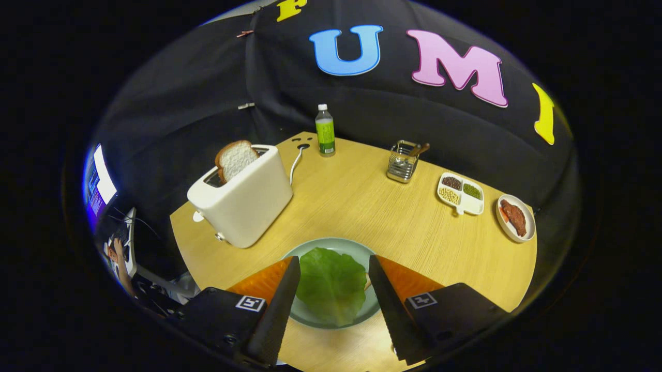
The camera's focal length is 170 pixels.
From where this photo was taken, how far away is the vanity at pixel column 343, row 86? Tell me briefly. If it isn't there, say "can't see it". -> can't see it
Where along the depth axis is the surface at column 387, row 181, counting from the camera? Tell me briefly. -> Estimated at 18.7 inches.
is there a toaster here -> Yes.
